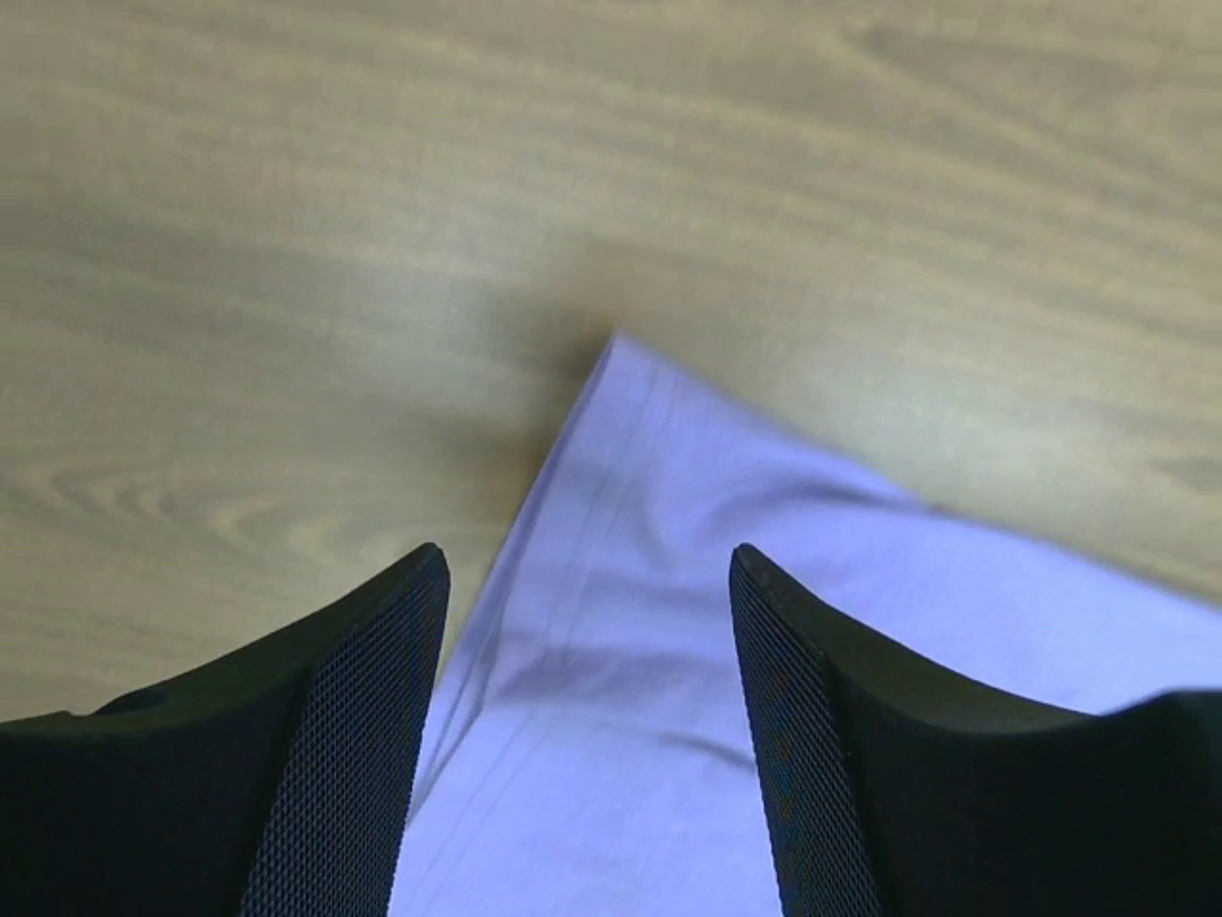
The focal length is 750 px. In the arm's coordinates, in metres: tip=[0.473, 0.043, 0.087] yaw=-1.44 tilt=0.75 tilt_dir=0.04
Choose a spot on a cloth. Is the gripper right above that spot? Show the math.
Cloth: at (587, 788)
Going straight down, the gripper lands at: (573, 502)
Gap right in the picture ≈ 0.003 m
Gap up in the picture ≈ -0.090 m
Picture right, in the arm's axes = (cos(yaw), sin(yaw)) = (cos(-1.44), sin(-1.44)) = (0.130, -0.991)
Picture up, in the arm's axes = (-sin(yaw), cos(yaw)) = (0.991, 0.130)
Move = gap right × picture right + gap up × picture up = 0.003 × (0.130, -0.991) + (-0.090) × (0.991, 0.130) = (-0.089, -0.015) m
Target = tip + move = (0.473, 0.043) + (-0.089, -0.015) = (0.384, 0.028) m
Length of the move = √((-0.089)² + (-0.015)²) = 0.090 m
Lined up (within 0.02 m)? 0.090 ≥ 0.02, so no
